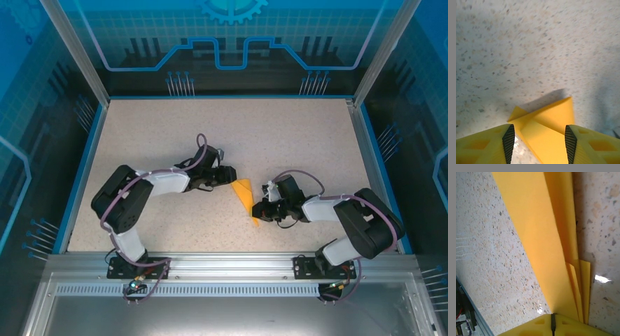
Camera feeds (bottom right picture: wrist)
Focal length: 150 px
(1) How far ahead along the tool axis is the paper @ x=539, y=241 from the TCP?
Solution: 0.008 m
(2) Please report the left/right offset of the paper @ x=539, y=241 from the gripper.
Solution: Left 0.008 m
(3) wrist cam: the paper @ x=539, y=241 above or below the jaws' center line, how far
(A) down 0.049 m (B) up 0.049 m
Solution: B
